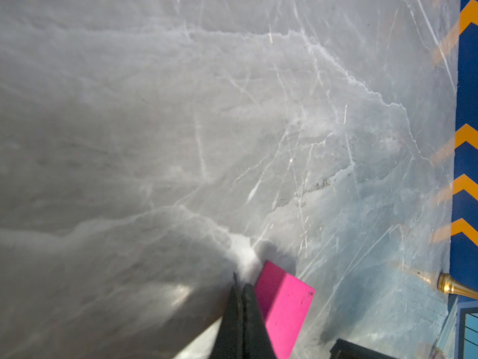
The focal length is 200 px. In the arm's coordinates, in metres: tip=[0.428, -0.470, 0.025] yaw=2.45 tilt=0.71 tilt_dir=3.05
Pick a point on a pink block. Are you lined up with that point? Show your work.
Pink block: at (283, 303)
Spot straight below the gripper: (237, 289)
Error right in the picture: about 0.019 m
Error up in the picture: about -0.007 m
Picture right, in the arm's axes = (cos(yaw), sin(yaw)) = (cos(2.45), sin(2.45)) = (-0.770, 0.638)
Picture up, in the arm's axes = (-sin(yaw), cos(yaw)) = (-0.638, -0.770)
Move = error right * picture right + error up * picture up = 0.019 * (-0.770, 0.638) + (-0.007) * (-0.638, -0.770) = (-0.010, 0.018) m
New position = tip + move = (0.428, -0.470) + (-0.010, 0.018) = (0.418, -0.452) m
Length of the move = sqrt((-0.010)^2 + 0.018^2) = 0.021 m
Lined up (within 0.02 m)? 0.021 >= 0.02, so no
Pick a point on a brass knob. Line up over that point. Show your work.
Brass knob: at (451, 286)
Spot straight below the gripper: (237, 289)
Error right in the picture: about 0.384 m
Error up in the picture: about -0.127 m
Picture right, in the arm's axes = (cos(yaw), sin(yaw)) = (cos(2.45), sin(2.45)) = (-0.770, 0.638)
Picture up, in the arm's axes = (-sin(yaw), cos(yaw)) = (-0.638, -0.770)
Move = error right * picture right + error up * picture up = 0.384 * (-0.770, 0.638) + (-0.127) * (-0.638, -0.770) = (-0.215, 0.343) m
New position = tip + move = (0.428, -0.470) + (-0.215, 0.343) = (0.213, -0.127) m
Length of the move = sqrt((-0.215)^2 + 0.343^2) = 0.405 m
Lined up to begin with (within 0.02 m)? 0.405 >= 0.02, so no
